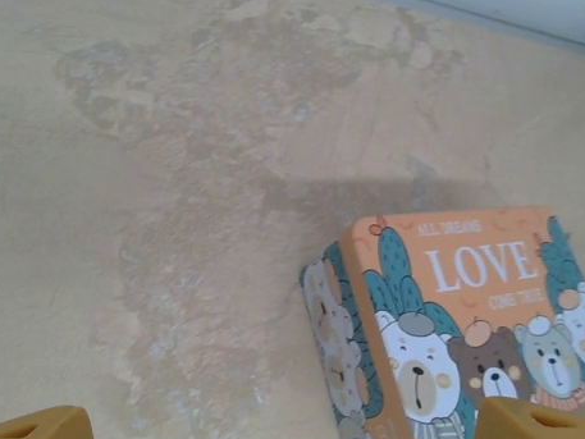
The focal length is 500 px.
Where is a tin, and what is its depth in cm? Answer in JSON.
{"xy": [460, 321], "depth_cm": 27.5}
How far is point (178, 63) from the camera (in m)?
0.366
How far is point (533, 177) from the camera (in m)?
0.475
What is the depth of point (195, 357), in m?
0.286
